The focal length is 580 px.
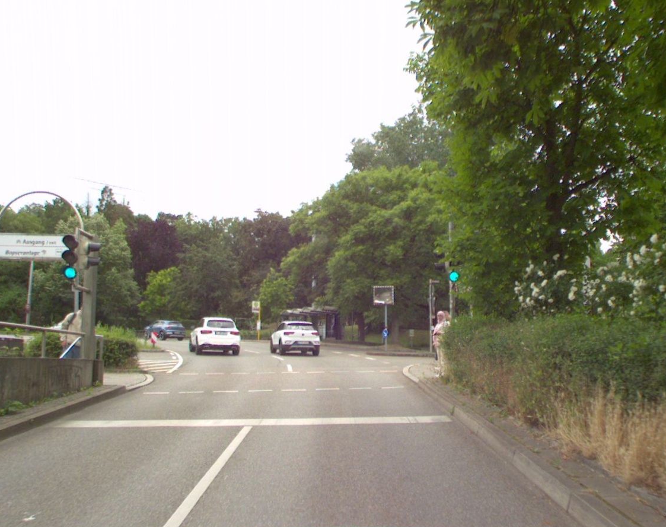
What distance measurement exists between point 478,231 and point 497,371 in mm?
3712

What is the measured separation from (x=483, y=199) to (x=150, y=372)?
988 cm

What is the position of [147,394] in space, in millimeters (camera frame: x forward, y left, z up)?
(11196, 3663, -2569)

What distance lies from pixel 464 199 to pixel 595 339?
507 centimetres

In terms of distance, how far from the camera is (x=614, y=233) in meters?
11.0

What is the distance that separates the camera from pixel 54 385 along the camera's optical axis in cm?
954

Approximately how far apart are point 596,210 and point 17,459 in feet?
32.9

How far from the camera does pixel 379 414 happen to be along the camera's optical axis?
8.71m

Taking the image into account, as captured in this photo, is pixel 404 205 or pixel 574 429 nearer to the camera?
pixel 574 429

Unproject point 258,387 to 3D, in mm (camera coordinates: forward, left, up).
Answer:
(12139, 1595, -2634)

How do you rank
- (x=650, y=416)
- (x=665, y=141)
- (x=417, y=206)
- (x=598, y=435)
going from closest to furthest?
(x=650, y=416), (x=598, y=435), (x=665, y=141), (x=417, y=206)

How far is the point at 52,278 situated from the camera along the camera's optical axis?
60480mm

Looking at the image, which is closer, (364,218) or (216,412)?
(216,412)

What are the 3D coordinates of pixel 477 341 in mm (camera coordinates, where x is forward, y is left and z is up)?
(9798, -2476, -1341)

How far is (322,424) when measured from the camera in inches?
307

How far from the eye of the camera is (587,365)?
18.8ft

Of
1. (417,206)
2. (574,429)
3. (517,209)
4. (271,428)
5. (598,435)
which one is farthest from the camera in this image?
(417,206)

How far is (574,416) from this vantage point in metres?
5.34

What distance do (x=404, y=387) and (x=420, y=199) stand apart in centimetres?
2247

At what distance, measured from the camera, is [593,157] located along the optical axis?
30.9 feet

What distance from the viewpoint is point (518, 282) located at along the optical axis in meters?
11.5

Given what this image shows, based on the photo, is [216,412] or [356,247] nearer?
[216,412]

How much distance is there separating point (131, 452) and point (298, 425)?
7.57 feet
